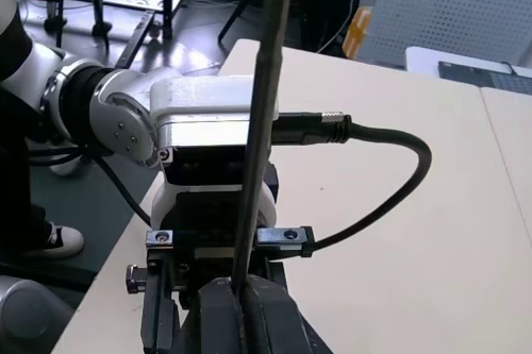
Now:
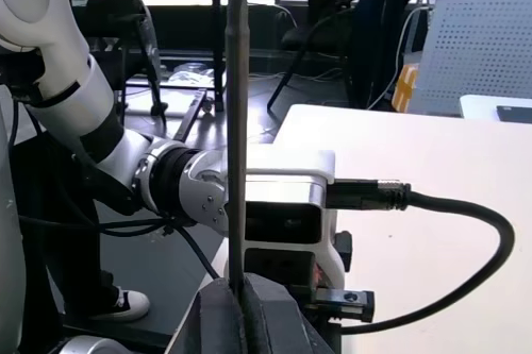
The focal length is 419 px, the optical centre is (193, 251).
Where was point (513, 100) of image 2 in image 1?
[454, 57]
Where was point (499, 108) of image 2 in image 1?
[440, 64]
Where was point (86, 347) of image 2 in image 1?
[3, 288]
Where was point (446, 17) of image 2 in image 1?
out of view
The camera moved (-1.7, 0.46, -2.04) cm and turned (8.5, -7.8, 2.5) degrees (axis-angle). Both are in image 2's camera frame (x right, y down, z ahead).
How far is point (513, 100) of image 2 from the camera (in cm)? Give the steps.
In image 1: (454, 57)
Lens distortion: small
Without the rotation = (454, 57) rotated by (-8.5, 7.8, -2.5) degrees = (513, 101)
Parallax in y = 101 − 100 = 1 px, too small to triangulate
Depth ≈ 102.4 cm
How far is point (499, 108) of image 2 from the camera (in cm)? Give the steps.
In image 1: (440, 64)
Lens distortion: small
Without the rotation = (440, 64) rotated by (-8.5, 7.8, -2.5) degrees = (499, 109)
Parallax in y = 109 − 108 = 1 px, too small to triangulate
Depth ≈ 98.5 cm
